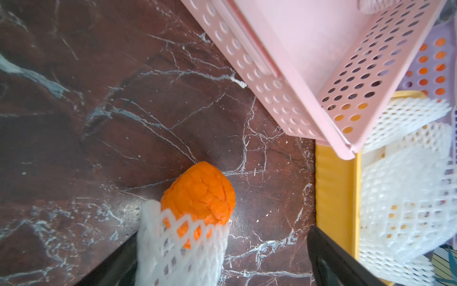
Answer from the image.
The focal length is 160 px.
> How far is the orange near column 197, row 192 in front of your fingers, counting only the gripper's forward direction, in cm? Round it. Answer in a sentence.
For the fingertips to be even with the orange near column 197, row 192, the arm must advance 3 centimeters.
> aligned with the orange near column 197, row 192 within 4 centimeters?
Yes
